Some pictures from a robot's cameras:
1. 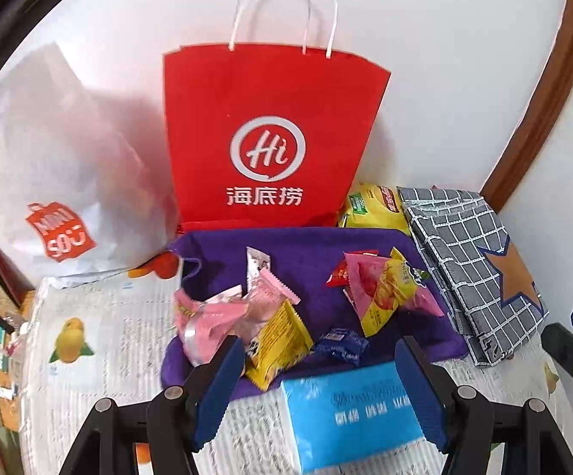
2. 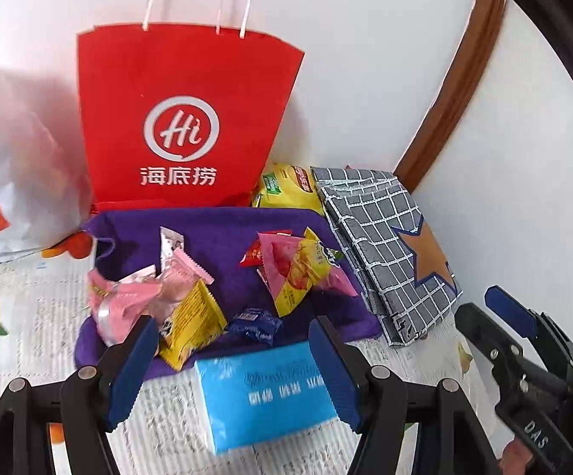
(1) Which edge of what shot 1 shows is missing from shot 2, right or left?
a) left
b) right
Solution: a
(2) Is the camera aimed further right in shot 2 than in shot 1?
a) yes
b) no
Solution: a
